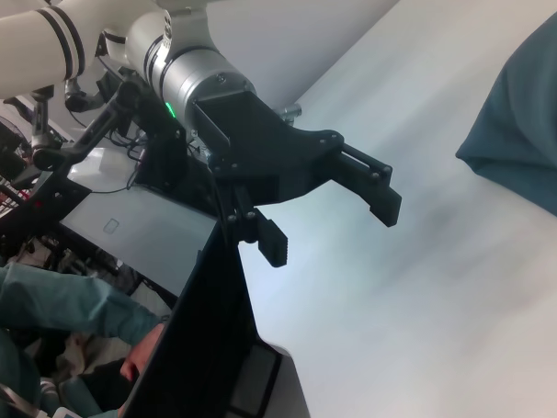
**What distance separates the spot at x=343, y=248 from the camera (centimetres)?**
The distance between the camera and the spot at x=343, y=248 comes out to 44.3 centimeters.

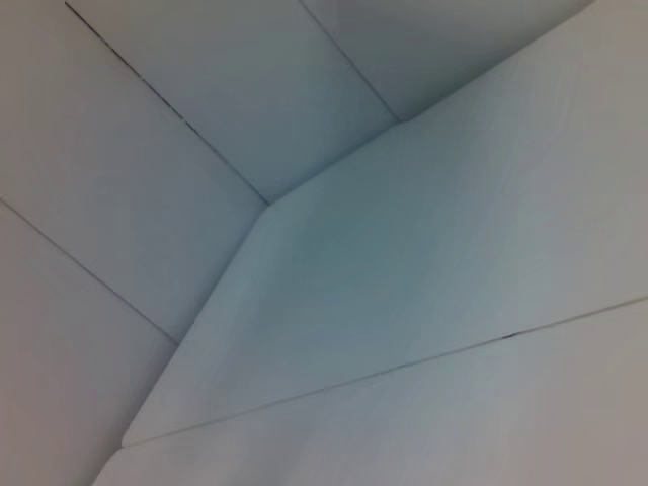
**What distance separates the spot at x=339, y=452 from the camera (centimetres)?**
The distance between the camera and the spot at x=339, y=452 comes out to 52.6 centimeters.

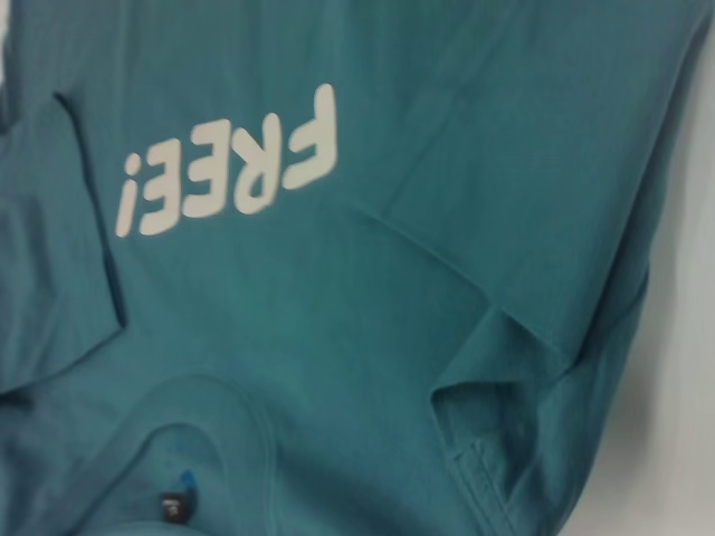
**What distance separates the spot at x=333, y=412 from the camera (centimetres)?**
The distance between the camera and the spot at x=333, y=412 comes out to 29.9 centimeters.

